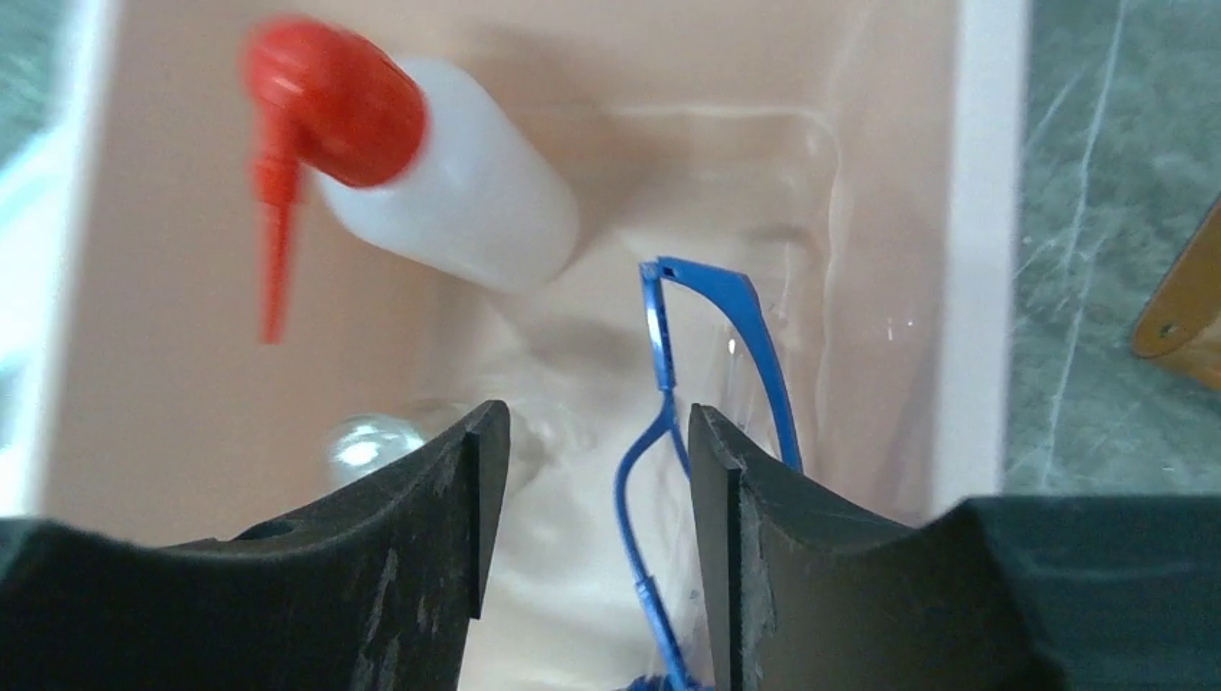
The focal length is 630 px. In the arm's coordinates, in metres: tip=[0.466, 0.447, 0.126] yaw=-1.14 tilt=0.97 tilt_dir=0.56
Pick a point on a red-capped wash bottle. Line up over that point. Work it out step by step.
Red-capped wash bottle: at (438, 186)
Where the gripper would land: (659, 411)
Offset right in the picture ~ -0.050 m
Offset up in the picture ~ 0.065 m
Picture right, in the arm's axes = (cos(yaw), sin(yaw)) = (cos(-1.14), sin(-1.14)) = (0.418, -0.909)
Picture up, in the arm's axes = (-sin(yaw), cos(yaw)) = (0.909, 0.418)
Move = offset right * picture right + offset up * picture up = -0.050 * (0.418, -0.909) + 0.065 * (0.909, 0.418) = (0.038, 0.073) m
Goal = tip + move = (0.466, 0.447) + (0.038, 0.073) = (0.504, 0.520) m
Distance to move = sqrt(0.038**2 + 0.073**2) = 0.082 m
Lined up to begin with (within 0.02 m)? 0.082 >= 0.02, so no
